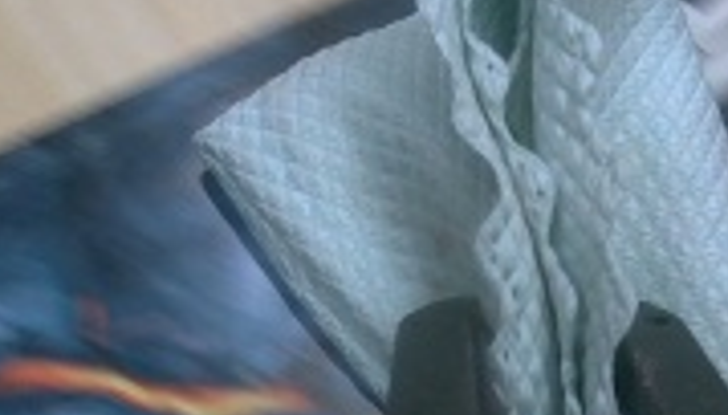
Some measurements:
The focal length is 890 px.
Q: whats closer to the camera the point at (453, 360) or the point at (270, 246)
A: point at (453, 360)
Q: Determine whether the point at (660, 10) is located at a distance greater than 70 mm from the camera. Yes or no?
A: yes
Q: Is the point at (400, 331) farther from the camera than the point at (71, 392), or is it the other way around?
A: point at (71, 392)
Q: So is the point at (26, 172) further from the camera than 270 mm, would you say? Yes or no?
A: no
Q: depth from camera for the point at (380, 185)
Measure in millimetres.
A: 100
